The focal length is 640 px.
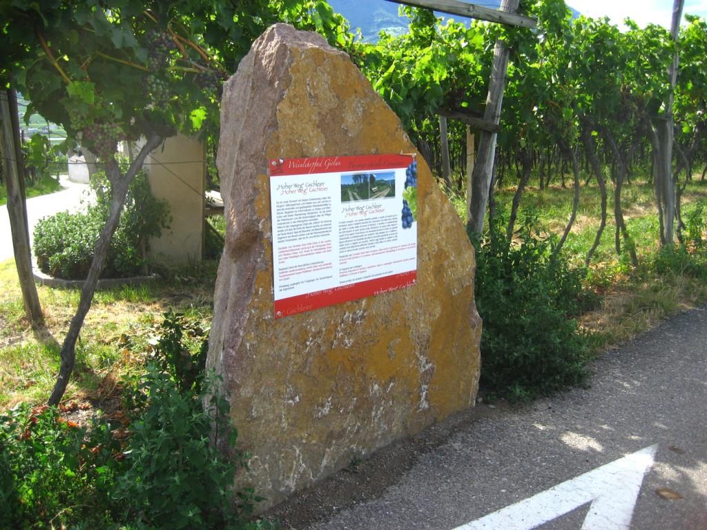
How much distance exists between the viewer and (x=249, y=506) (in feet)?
9.25

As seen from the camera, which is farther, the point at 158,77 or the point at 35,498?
the point at 158,77

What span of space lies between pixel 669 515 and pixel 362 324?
1.77 meters

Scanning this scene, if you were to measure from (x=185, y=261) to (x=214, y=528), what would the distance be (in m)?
5.42

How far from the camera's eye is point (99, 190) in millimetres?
8047

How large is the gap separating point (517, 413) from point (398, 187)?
5.70 feet

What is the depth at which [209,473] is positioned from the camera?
8.59 feet

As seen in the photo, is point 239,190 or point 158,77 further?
point 158,77

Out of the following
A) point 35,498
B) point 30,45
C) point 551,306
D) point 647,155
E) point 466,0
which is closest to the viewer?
point 35,498

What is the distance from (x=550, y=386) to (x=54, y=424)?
315 centimetres

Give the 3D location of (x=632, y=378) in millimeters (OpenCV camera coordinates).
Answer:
(2070, 844, 4754)

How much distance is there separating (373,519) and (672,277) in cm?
550

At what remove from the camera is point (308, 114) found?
3.07 metres

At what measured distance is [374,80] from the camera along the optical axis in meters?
5.50

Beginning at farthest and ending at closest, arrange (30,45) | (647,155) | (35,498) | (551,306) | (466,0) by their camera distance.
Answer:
(647,155) → (466,0) → (551,306) → (30,45) → (35,498)

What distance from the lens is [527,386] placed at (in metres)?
4.47

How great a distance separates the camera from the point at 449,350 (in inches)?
158

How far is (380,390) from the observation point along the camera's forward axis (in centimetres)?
362

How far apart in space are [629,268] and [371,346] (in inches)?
203

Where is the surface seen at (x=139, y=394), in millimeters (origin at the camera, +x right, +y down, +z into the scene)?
(-1182, 714, 3527)

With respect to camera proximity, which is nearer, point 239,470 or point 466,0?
point 239,470

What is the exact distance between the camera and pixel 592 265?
7734 millimetres

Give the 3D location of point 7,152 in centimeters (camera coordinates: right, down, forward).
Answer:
(-266, -87, 493)
